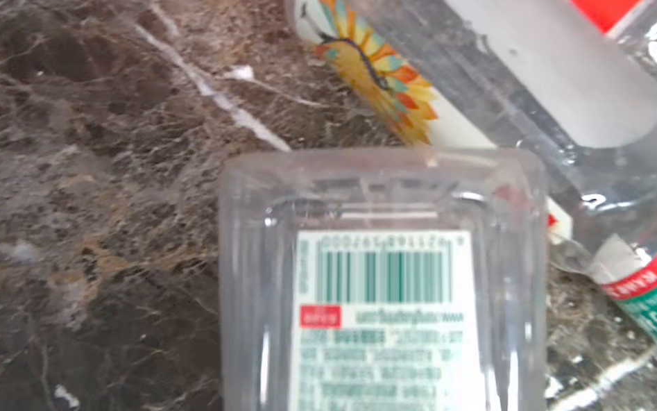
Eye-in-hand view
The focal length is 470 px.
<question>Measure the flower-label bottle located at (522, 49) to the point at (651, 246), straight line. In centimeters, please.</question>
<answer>6.9</answer>
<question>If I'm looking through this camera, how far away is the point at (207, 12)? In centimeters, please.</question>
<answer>20.6</answer>
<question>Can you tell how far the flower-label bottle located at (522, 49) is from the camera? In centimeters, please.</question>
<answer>13.1</answer>
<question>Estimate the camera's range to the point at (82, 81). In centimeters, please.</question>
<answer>19.6</answer>
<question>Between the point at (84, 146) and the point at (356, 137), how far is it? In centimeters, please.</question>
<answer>10.3</answer>
